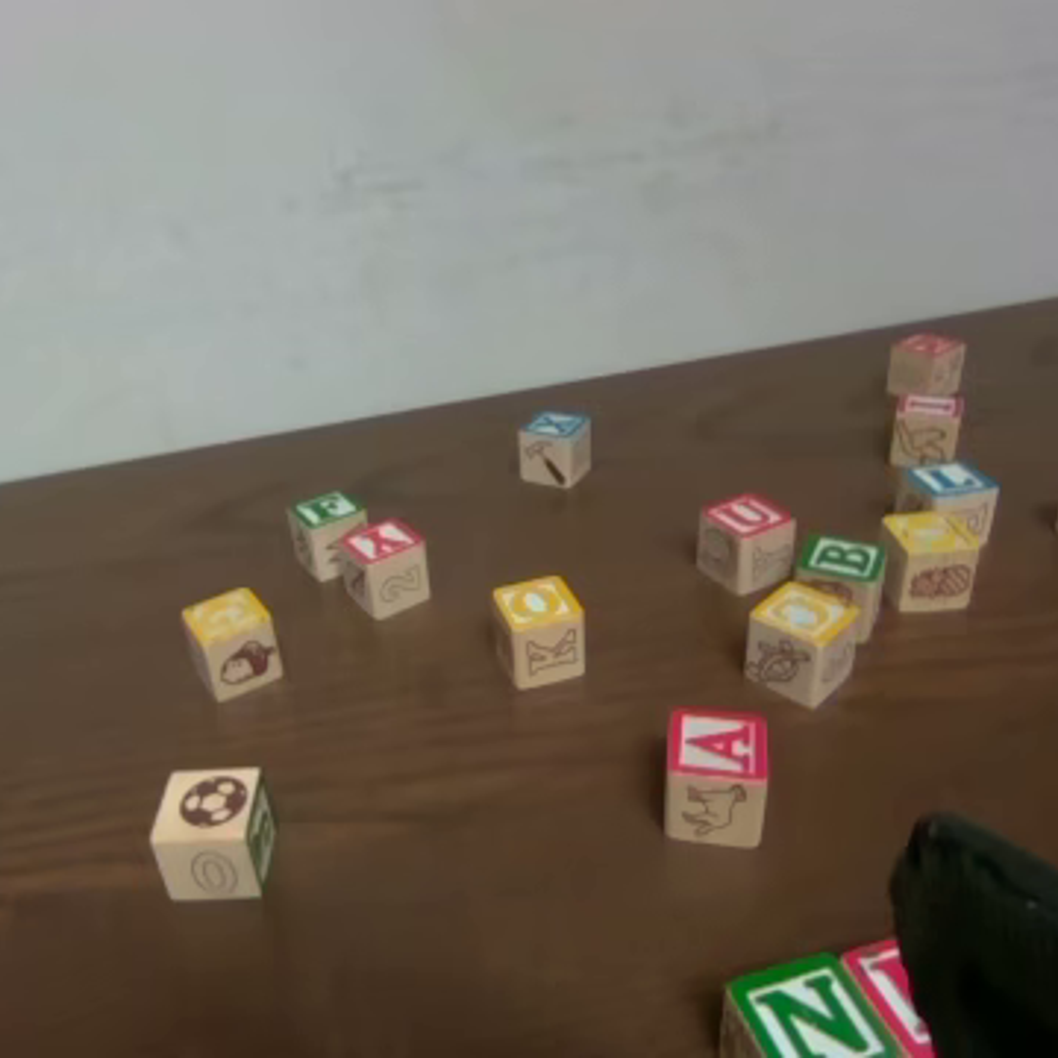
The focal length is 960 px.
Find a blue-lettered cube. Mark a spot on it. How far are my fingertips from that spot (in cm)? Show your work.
Where the fingertips would meet: pixel (412, 868), depth ≈ 9.5 cm
Blue-lettered cube: pixel (953, 489), depth ≈ 42.0 cm
Ahead = object depth - fingertip depth = 42.0 - 9.5 = 32.5 cm
Right of the fingertips ≈ 23.6 cm
Down from the fingertips ≈ -5.2 cm
Straight-line distance = sqrt(ahead^2 + right^2 + down^2) = sqrt(32.5^2 + 23.6^2 + (-5.2)^2) = 40.5 cm
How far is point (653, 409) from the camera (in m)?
0.600
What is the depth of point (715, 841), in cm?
30.6
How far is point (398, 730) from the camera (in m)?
0.370
